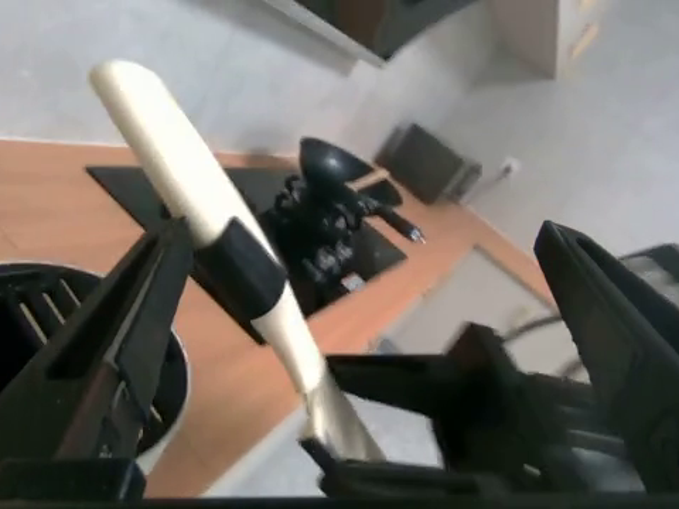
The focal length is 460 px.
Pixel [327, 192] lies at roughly 0.88 meters from the camera.
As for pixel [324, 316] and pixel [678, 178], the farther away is pixel [678, 178].
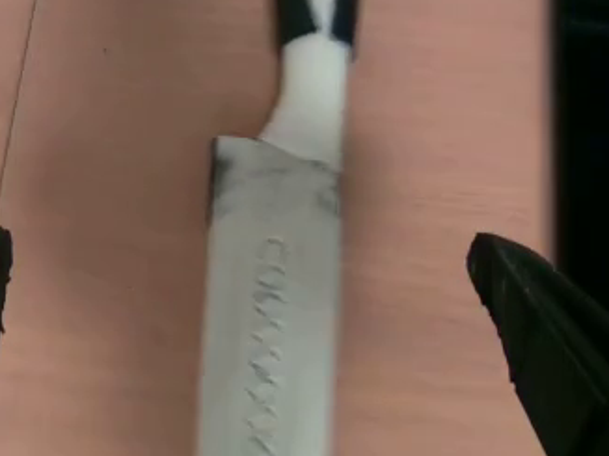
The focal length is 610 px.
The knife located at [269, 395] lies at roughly 0.18 meters from the camera.
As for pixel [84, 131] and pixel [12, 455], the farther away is pixel [84, 131].
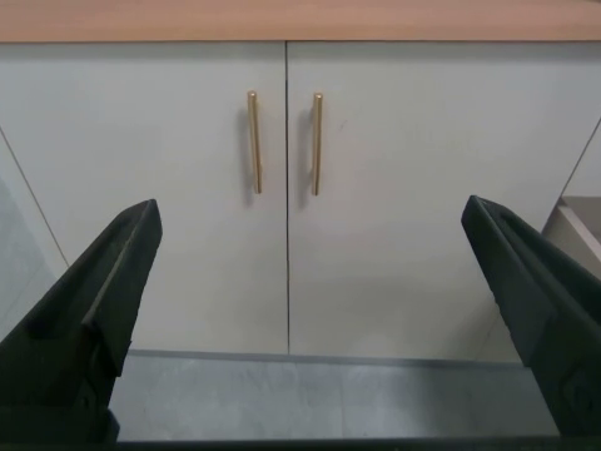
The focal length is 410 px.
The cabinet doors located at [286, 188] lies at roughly 0.61 meters from the camera.
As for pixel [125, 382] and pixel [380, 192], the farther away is pixel [125, 382].
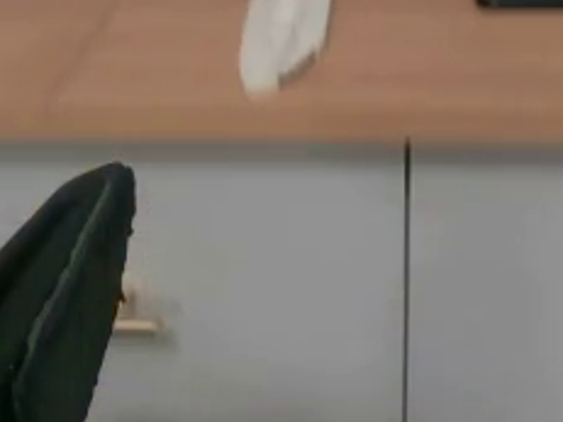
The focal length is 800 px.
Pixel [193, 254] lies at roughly 0.44 meters from the camera.
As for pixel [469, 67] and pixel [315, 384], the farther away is pixel [315, 384].
